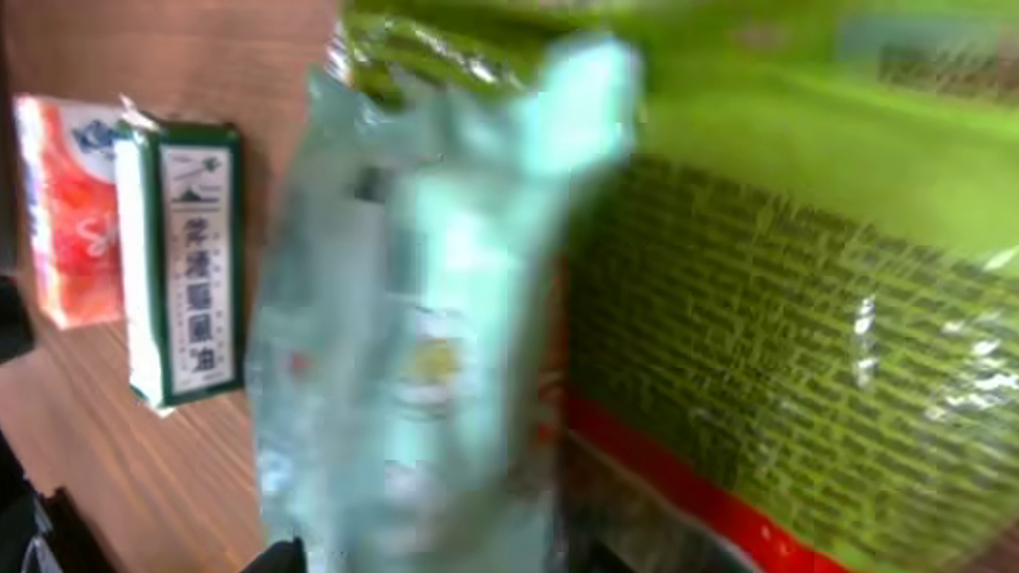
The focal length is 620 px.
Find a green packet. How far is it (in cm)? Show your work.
Pixel: (175, 156)
Edge pixels: (177, 123), (187, 401)
Span in the image = sqrt((187 - 177)^2 + (401 - 123)^2) = 278 px
True span ≈ 9.2 cm
Distance = focal length * true span / span in the image = 620 * 9.2 / 278 = 20.5 cm
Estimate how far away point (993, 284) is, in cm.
6.5
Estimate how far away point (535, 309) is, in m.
0.082
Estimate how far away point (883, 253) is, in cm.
7.1
